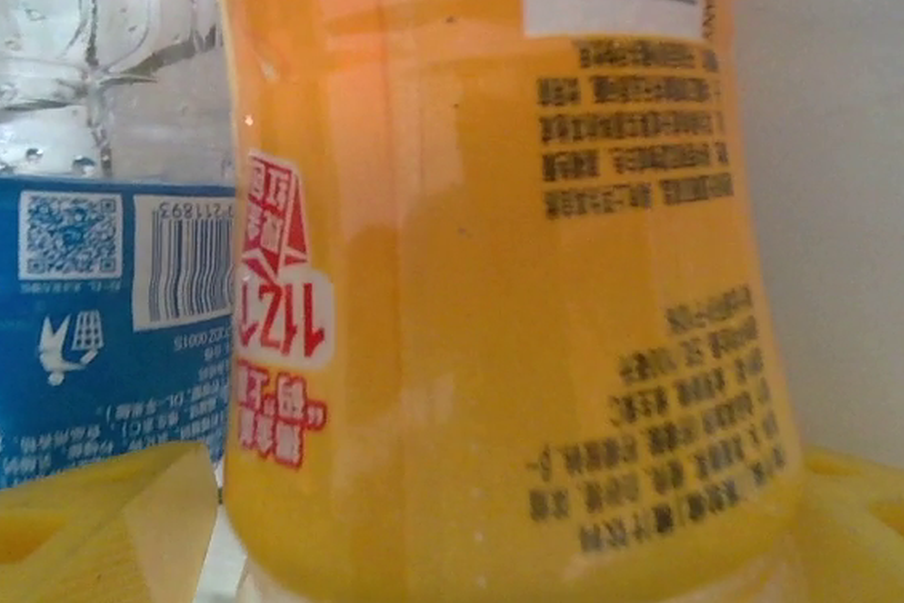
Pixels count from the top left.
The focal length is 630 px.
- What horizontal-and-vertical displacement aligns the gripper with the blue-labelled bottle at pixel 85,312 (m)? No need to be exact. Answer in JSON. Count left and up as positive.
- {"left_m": 0.05, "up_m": 0.03}
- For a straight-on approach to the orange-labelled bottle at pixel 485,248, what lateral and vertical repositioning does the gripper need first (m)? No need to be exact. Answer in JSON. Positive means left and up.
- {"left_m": 0.00, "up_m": 0.05}
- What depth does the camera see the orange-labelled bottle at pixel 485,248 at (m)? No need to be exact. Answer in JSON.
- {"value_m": 0.05}
